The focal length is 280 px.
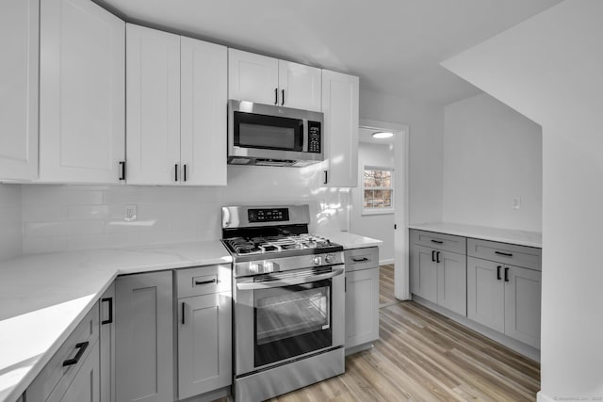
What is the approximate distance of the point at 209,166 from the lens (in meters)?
2.01

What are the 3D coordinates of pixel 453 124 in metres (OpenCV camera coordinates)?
(1.88, -0.94, 3.49)

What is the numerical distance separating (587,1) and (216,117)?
225cm

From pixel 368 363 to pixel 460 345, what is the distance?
917 millimetres

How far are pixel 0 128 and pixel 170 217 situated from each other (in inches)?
45.6

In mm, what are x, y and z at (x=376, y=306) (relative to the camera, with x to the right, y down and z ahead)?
(625, 881, 2363)

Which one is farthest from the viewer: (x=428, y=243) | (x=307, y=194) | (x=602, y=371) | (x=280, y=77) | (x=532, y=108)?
(x=428, y=243)

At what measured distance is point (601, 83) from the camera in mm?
1479

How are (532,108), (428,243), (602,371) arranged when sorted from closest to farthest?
(602,371) → (532,108) → (428,243)

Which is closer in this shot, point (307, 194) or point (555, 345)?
point (555, 345)

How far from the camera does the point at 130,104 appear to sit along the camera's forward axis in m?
1.79

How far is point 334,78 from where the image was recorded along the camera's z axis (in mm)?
2482

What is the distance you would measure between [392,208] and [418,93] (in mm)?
2690

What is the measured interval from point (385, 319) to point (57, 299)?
2763mm

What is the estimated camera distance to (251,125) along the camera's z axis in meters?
2.07

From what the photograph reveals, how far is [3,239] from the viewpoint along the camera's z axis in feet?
5.24

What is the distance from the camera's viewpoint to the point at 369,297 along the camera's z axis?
231cm

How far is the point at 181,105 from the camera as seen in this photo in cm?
192

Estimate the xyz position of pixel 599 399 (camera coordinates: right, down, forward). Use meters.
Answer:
(1.58, 1.05, 1.50)

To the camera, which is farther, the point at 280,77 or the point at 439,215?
the point at 439,215

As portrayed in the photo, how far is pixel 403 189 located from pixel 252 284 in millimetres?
2288

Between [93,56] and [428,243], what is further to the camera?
[428,243]

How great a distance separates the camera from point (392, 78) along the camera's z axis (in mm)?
2777
